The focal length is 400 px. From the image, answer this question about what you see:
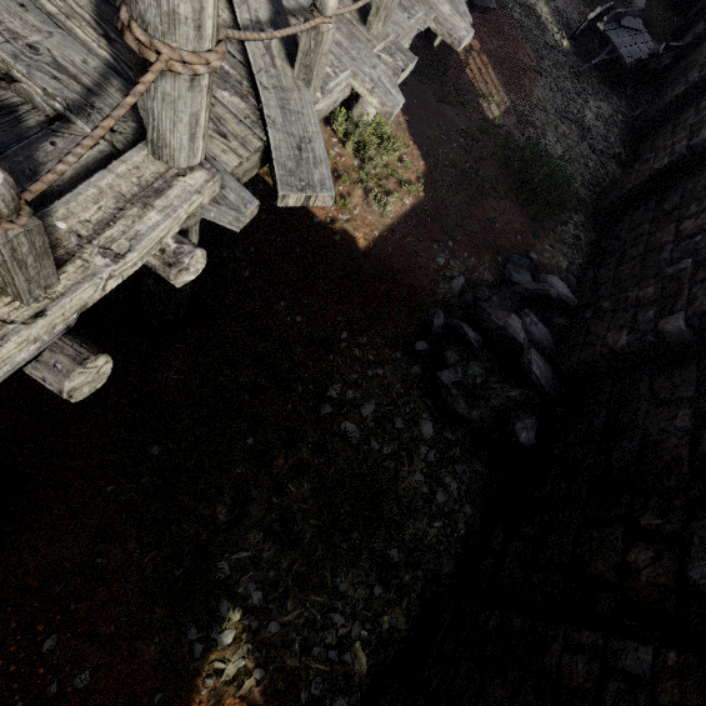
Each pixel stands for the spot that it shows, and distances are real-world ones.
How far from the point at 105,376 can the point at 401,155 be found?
6557 mm

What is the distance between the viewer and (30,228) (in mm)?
1715

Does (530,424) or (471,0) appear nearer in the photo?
(530,424)

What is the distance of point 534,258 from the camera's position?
7678 millimetres

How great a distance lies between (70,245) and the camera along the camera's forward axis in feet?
7.20

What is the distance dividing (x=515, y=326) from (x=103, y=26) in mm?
5473

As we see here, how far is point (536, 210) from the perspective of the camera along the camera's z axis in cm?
829

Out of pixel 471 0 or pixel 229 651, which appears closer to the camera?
pixel 229 651

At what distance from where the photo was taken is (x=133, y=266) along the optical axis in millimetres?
2378

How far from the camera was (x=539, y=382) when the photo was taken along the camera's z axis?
5724 millimetres

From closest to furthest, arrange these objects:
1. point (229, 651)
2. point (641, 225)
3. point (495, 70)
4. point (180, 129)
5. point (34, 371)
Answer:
point (34, 371), point (180, 129), point (229, 651), point (641, 225), point (495, 70)

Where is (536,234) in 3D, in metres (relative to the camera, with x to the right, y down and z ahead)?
(3.70, -2.39, 8.16)

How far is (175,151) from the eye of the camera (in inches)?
99.0

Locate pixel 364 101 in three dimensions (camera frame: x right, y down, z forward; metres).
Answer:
(0.18, -3.92, 6.31)

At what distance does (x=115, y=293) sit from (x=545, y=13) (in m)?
15.2

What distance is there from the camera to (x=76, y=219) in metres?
2.25

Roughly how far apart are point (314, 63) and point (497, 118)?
22.8 ft

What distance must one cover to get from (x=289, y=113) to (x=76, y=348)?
8.26 feet

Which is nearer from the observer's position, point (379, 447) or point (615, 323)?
point (379, 447)

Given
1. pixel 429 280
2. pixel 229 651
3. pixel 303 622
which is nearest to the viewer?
pixel 229 651

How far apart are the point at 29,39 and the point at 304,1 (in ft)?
8.70

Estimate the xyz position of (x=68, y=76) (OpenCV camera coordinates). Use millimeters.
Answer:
(-1840, -1785, 2573)

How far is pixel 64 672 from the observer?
3166 millimetres
